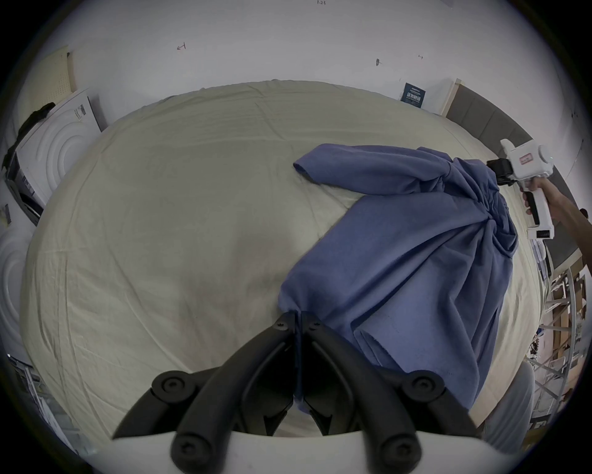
Depth of pixel <403, 162> from the viewer? Tell me briefly.
In camera coordinates, pixel <403, 162> has a depth of 6.7 in.
Estimate how far pixel <242, 219> lies from pixel <165, 111> in the physical scene. Tell me briefly.
The distance of pixel <165, 111> from pixel <242, 219> is about 21.8 in.
At what distance from the camera does pixel <294, 196> appear? Tell me briefly.
In camera coordinates, pixel <294, 196> has a depth of 6.6 in.
Tell me how far it is between pixel <254, 171> and pixel <294, 196>. Tell me briefly.
distance from pixel <254, 171> to pixel <294, 196> is roughly 2.3 in
